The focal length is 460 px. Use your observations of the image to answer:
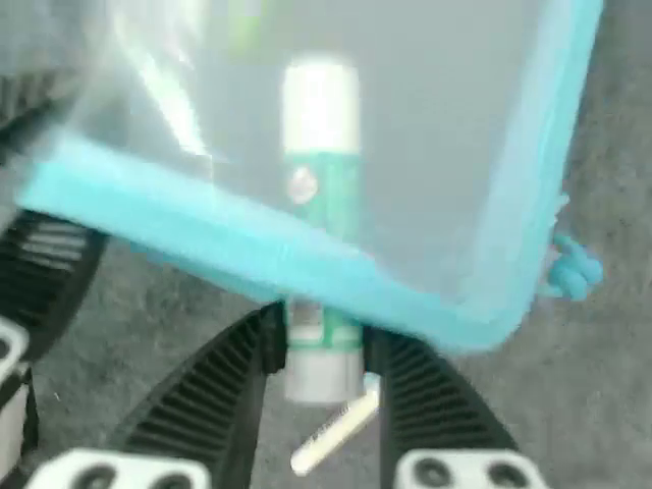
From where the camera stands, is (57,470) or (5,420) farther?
(5,420)

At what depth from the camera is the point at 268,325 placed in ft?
0.37

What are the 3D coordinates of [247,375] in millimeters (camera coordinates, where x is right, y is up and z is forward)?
(-19, -27, 97)

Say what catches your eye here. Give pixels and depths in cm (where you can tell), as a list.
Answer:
- thin pale stick [328,439]: 24.1 cm
- pouch [428,122]

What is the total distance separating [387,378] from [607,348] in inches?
7.46

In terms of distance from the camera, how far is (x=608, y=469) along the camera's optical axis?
0.26 metres

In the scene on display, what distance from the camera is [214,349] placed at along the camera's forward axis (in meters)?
0.10

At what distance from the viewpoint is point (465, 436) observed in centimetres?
8.3

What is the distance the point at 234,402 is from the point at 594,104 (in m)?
0.20

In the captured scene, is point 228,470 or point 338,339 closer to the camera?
point 228,470

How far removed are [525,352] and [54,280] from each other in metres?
0.21

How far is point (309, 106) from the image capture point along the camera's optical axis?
166mm

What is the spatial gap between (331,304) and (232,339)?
0.03 meters

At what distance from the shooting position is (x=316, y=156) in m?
0.17

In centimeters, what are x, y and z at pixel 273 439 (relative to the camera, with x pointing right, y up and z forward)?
(-3.4, -10.5, 24.8)

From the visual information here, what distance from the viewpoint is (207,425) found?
84mm

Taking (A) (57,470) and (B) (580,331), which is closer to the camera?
(A) (57,470)

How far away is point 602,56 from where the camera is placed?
0.19 meters
